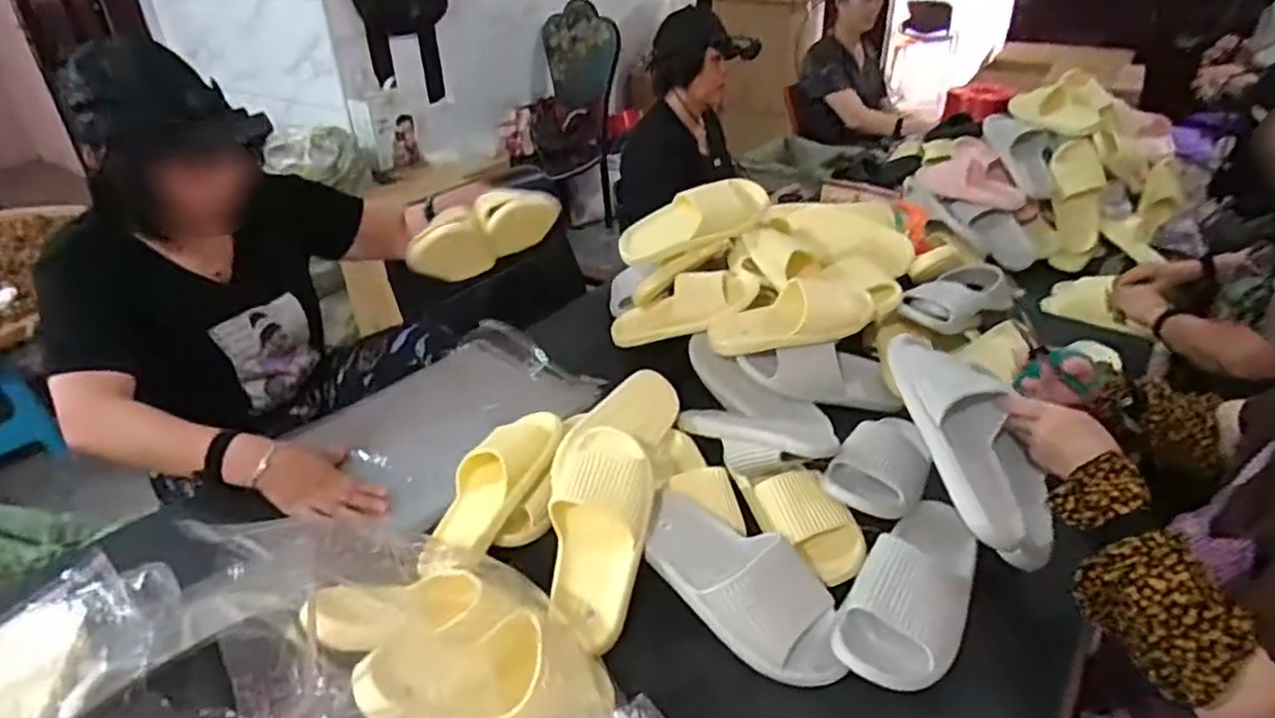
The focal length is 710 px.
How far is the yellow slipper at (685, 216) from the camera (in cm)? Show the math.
Edges: (618, 246), (767, 194)
Actual size across the line of sight: about 27.5 cm
Size in pixels = sqrt((767 - 618)^2 + (246 - 194)^2) = 158 px
Depth = focal length * actual size / size in pixels = 710 * 27.5 / 158 = 123.6 cm
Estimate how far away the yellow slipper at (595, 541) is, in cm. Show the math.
Edges: (624, 431), (588, 652)
Actual size across the line of sight: about 24.7 cm
Size in pixels = sqrt((624 - 588)^2 + (652 - 431)^2) = 224 px
Depth = focal length * actual size / size in pixels = 710 * 24.7 / 224 = 78.3 cm
